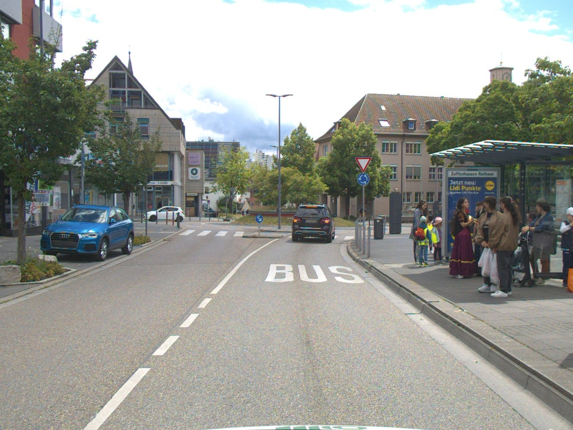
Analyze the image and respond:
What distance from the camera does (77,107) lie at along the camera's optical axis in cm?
1231

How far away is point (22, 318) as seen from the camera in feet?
27.7

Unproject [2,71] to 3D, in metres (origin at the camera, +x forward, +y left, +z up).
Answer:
(12.90, 6.32, 3.04)

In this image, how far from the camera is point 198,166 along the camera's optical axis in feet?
252

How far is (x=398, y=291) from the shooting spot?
37.2 ft

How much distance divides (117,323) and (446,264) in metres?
9.11

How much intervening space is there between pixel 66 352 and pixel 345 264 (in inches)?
446

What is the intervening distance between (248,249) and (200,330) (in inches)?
591

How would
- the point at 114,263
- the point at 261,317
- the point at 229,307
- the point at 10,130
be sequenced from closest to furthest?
the point at 261,317, the point at 229,307, the point at 10,130, the point at 114,263

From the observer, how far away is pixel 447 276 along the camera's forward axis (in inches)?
478

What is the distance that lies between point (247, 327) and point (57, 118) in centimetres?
790

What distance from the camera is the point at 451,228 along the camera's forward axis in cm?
1365

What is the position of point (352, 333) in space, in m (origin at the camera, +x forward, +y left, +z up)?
(7.38, -0.84, -1.44)

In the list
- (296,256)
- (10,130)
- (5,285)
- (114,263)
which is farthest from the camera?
(296,256)

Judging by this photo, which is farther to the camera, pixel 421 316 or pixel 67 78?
pixel 67 78

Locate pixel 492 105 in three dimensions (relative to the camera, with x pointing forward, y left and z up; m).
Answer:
(66.10, -23.62, 11.98)

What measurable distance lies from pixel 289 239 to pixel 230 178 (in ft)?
160

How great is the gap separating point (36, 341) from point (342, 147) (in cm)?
6741

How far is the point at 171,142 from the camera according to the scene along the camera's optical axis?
210 ft

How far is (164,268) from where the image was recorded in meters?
15.6

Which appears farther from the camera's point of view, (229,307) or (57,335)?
(229,307)

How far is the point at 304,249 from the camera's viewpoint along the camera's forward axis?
76.6ft

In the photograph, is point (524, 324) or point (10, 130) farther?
point (10, 130)
